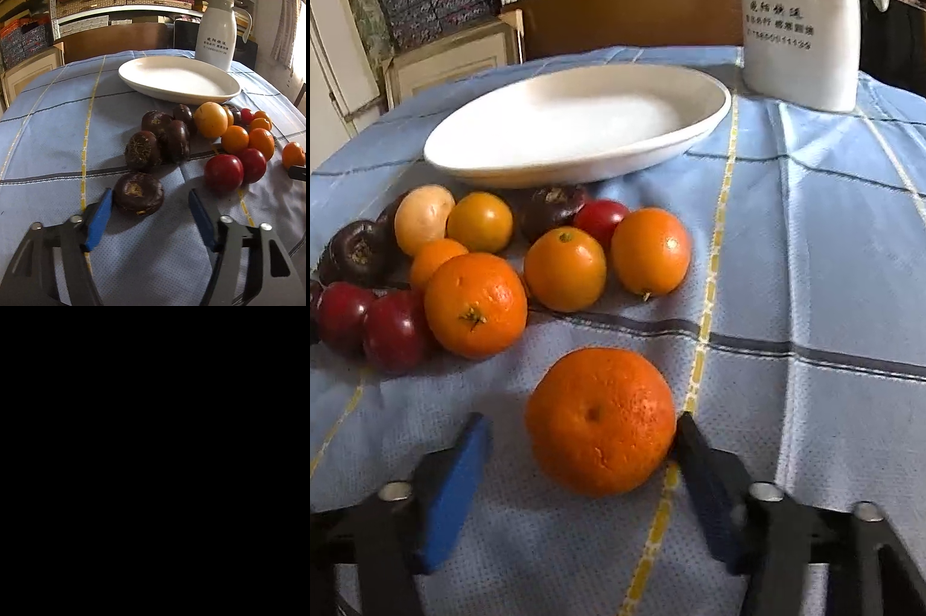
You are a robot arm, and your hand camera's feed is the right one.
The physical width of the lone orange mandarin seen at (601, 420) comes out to 4.3cm.
